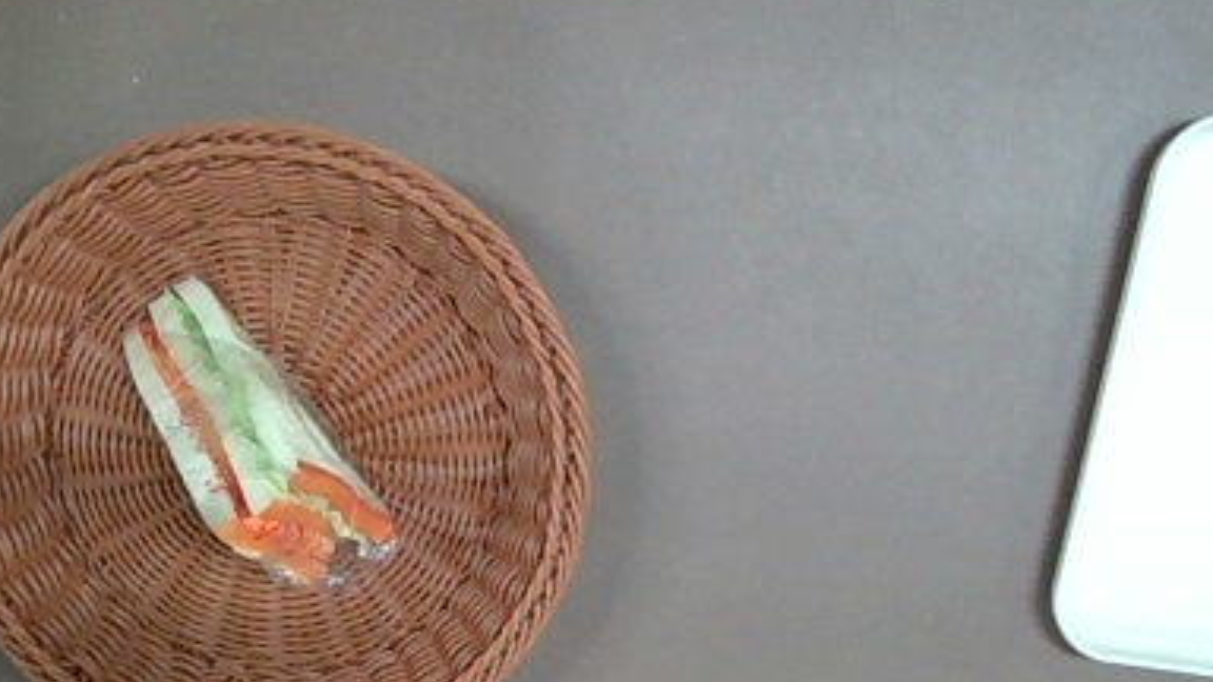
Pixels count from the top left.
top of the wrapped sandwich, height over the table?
0.13 m.
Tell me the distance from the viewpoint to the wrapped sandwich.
0.48 m.
